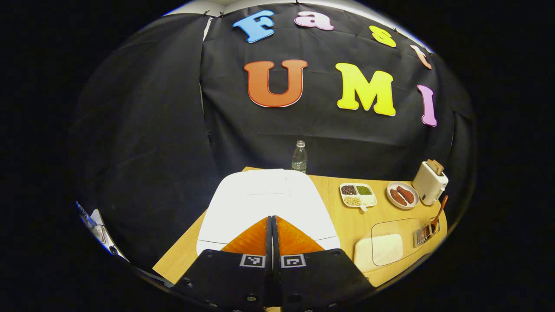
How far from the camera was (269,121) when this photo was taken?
0.694 m

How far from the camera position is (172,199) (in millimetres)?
571

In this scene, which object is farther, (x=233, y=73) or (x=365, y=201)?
(x=233, y=73)

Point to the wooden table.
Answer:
(334,203)

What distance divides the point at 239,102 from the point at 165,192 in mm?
689

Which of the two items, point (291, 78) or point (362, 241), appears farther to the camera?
point (291, 78)

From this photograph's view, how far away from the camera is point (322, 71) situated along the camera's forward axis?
21.14 inches

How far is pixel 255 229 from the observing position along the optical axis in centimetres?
11.3

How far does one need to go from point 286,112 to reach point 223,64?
1.605 feet

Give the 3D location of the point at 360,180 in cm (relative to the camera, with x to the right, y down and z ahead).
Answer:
(41.4, 12.9, 59.3)

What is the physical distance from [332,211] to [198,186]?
73.6cm

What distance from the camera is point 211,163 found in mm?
783

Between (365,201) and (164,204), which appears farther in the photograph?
(164,204)

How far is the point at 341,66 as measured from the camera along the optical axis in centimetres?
49.9

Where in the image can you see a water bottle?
(299, 157)

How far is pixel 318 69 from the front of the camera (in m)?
0.535

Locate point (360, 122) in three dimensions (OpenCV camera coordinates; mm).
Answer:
(431, -206, 601)

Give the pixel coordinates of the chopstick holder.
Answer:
(426,232)

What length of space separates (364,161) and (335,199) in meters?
0.358

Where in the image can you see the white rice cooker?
(265, 203)

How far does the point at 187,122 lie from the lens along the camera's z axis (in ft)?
1.919
